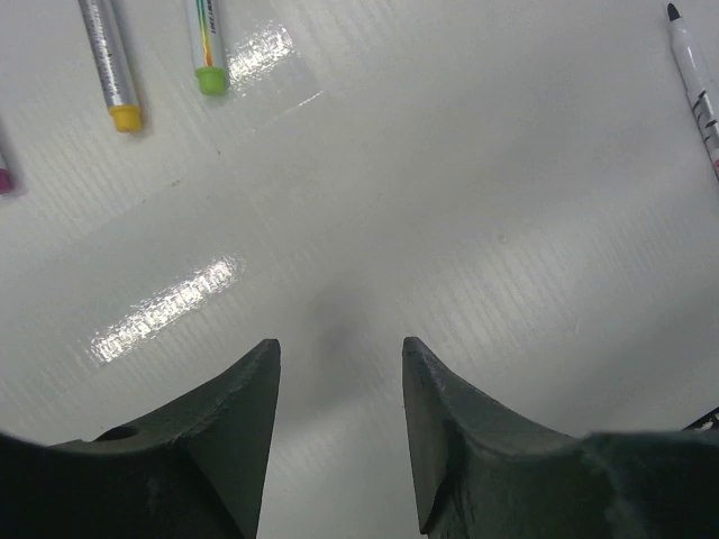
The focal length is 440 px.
Give the along-axis distance from the fingertip plane to the yellow-ended pen at (x=103, y=34). No need to be exact. Don't use digits.
=> Nine centimetres.
Give the along-axis distance from the fingertip plane to the green-ended pen at (x=208, y=55). No need to be exact. Don't use digits.
=> Nine centimetres.
Would the gripper have to move left or right to meet the yellow-ended pen at (x=103, y=34)?
=> Left.
Determine the left-right offset of the green-ended pen at (x=208, y=55) from the fingertips. No need to be exact. Don't use digits.
=> Left by five centimetres.
